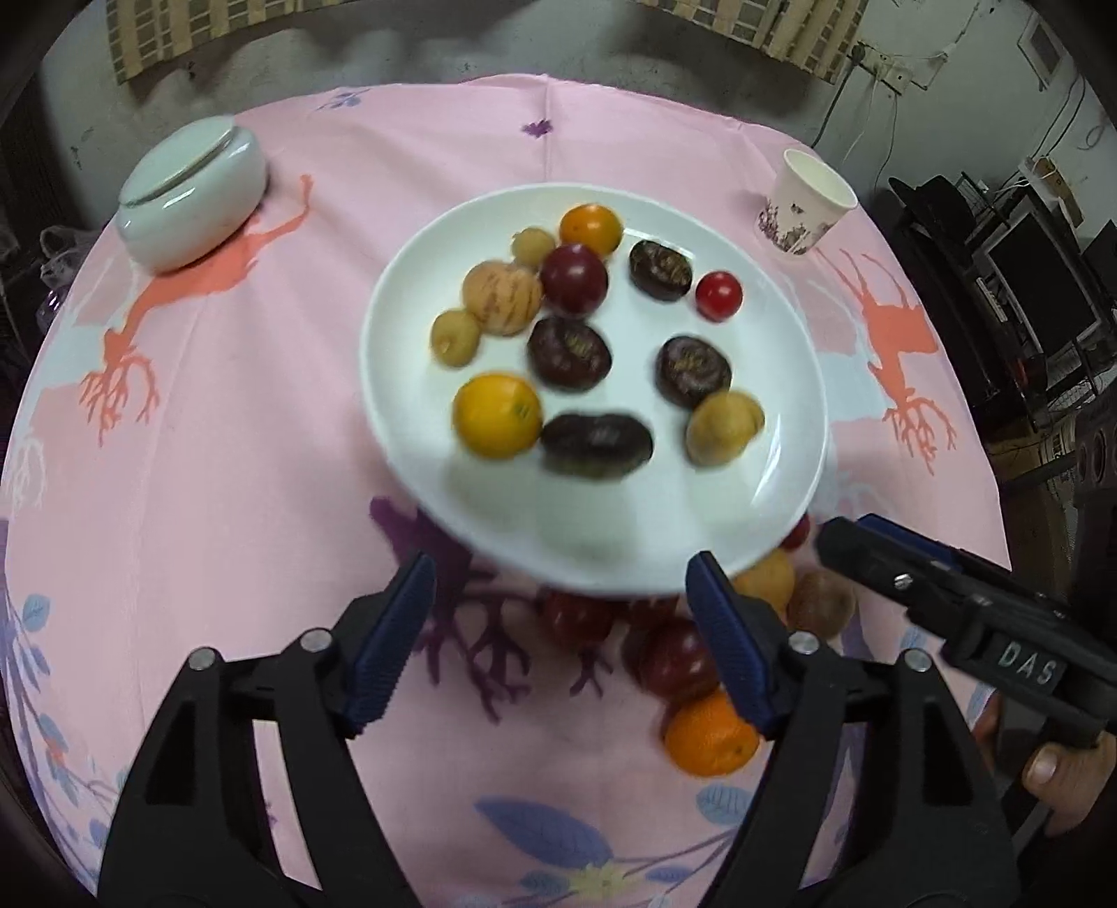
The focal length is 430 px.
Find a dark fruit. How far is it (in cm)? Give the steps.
Position in the image: (597, 445)
Edge pixels: (542, 446), (653, 445)
Span in pixels = sqrt((653 - 542)**2 + (446 - 445)**2) = 111 px
Actual span ~ 4.9 cm
Depth = focal length * actual span / span in pixels = 430 * 4.9 / 111 = 19.0 cm
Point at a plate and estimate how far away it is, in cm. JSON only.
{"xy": [762, 503], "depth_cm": 20.2}
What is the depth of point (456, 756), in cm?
15.0
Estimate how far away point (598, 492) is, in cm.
20.2
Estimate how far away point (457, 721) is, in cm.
15.7
